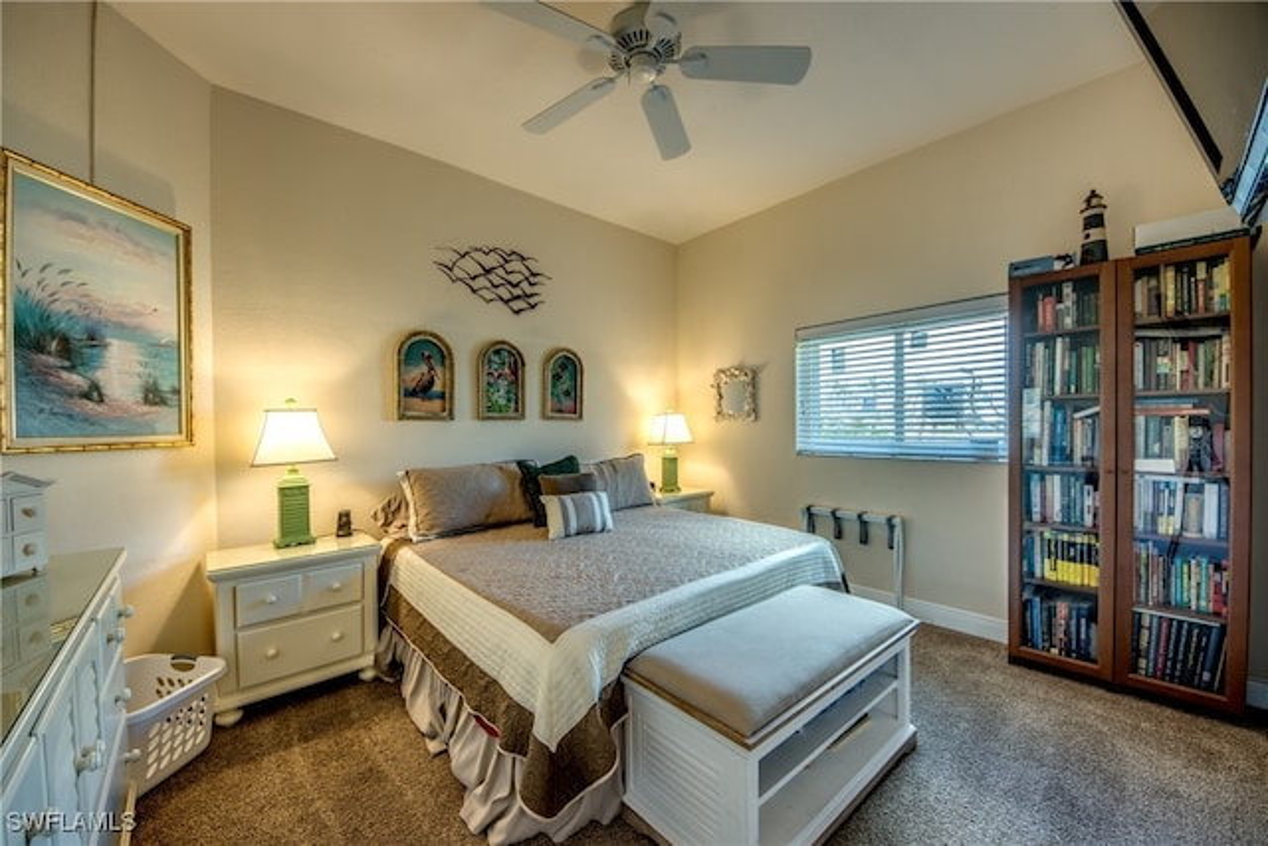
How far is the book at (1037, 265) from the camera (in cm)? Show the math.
Edge pixels: (1007, 270), (1075, 259)
Real size ≈ 33.1 cm
Size in pixels = √((1075 − 1007)² + (270 − 259)²) = 69 px
Focal length ≈ 490 px
Depth = focal length × real size / size in pixels = 490 × 33.1 / 69 = 235.1 cm
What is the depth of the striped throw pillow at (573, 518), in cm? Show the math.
Edge pixels: (546, 518), (610, 508)
Real size ≈ 34.7 cm
Size in pixels = √((610 − 546)² + (518 − 508)²) = 65 px
Depth = focal length × real size / size in pixels = 490 × 34.7 / 65 = 261.6 cm
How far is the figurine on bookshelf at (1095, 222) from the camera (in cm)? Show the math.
Edge pixels: (1092, 188), (1092, 263)
Real size ≈ 34.6 cm
Size in pixels = 263 − 188 = 75 px
Depth = focal length × real size / size in pixels = 490 × 34.6 / 75 = 226.1 cm
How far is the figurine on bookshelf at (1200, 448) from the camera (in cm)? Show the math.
Edge pixels: (1202, 416), (1202, 473)
Real size ≈ 24.0 cm
Size in pixels = 473 − 416 = 57 px
Depth = focal length × real size / size in pixels = 490 × 24.0 / 57 = 206.3 cm
